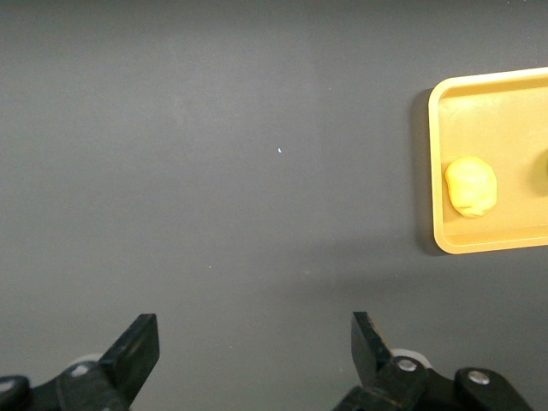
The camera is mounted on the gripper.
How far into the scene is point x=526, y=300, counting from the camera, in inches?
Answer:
Looks like 21.4 in.
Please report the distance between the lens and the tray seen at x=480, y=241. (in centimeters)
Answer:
Roughly 51.6 cm from the viewpoint.
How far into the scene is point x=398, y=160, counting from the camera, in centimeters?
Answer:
Its depth is about 51.5 cm.
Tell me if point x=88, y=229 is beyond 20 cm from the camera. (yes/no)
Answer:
yes
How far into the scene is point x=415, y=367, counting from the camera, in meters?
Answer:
Estimated at 0.104 m.
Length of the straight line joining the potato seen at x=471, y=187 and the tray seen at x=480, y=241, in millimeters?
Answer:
roughly 96 mm
